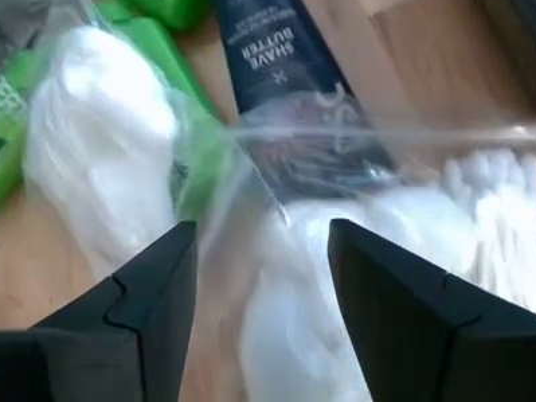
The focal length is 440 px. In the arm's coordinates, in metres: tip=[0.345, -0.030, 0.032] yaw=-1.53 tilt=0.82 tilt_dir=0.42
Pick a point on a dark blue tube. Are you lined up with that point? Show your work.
Dark blue tube: at (281, 66)
Going straight down, the gripper lands at: (289, 247)
Gap right in the image ≈ 0.001 m
Gap up in the image ≈ 0.062 m
Image right, in the arm's axes = (cos(yaw), sin(yaw)) = (cos(-1.53), sin(-1.53)) = (0.041, -0.999)
Image up, in the arm's axes = (-sin(yaw), cos(yaw)) = (0.999, 0.041)
Move = gap right × image right + gap up × image up = 0.001 × (0.041, -0.999) + 0.062 × (0.999, 0.041) = (0.062, 0.002) m
New position = tip + move = (0.345, -0.030) + (0.062, 0.002) = (0.407, -0.028) m
Length of the move = √(0.062² + 0.002²) = 0.062 m
Lined up (within 0.02 m)? 0.062 ≥ 0.02, so no
